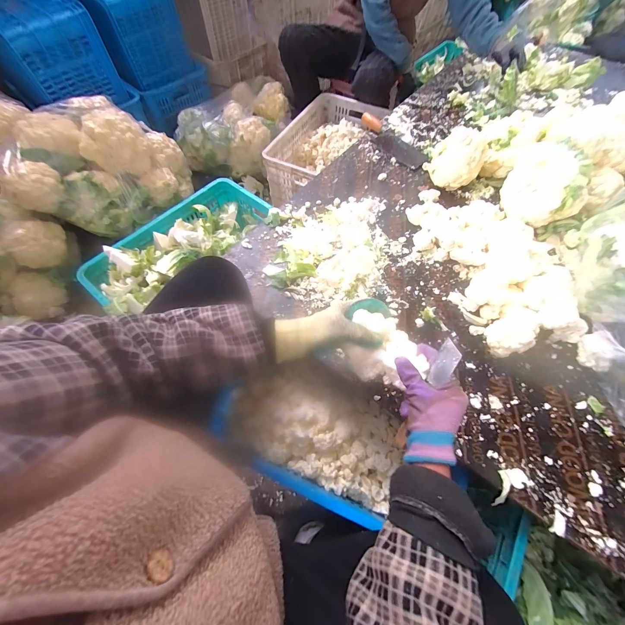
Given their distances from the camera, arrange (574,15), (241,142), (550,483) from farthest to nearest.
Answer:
(574,15) > (241,142) > (550,483)

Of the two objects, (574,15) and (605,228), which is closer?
(605,228)

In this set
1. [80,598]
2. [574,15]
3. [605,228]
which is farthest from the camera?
[574,15]

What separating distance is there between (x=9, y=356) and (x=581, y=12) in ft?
9.30

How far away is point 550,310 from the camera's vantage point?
52.7cm

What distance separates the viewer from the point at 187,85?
1.39 meters

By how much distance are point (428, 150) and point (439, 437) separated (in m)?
0.87

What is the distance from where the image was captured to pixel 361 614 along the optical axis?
0.26 m

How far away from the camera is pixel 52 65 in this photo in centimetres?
122.7

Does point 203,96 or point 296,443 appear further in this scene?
point 203,96

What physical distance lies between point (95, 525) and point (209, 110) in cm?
160.2

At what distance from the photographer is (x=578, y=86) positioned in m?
1.09

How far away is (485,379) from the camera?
52.0 centimetres

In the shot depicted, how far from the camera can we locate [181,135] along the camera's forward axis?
4.356 feet

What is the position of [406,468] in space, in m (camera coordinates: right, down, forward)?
(0.112, 0.185, 0.326)

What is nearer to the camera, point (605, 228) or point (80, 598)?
point (80, 598)

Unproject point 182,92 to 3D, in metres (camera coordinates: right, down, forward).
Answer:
(-0.664, -1.126, 1.405)

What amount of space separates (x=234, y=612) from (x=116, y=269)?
0.83m

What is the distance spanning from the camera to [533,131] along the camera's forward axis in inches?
26.77

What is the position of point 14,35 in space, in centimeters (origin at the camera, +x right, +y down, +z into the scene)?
(-122.4, -114.1, 112.9)

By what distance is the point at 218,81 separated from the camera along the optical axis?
155.3 cm

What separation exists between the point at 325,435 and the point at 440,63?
1.85 m

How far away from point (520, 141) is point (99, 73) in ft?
5.85
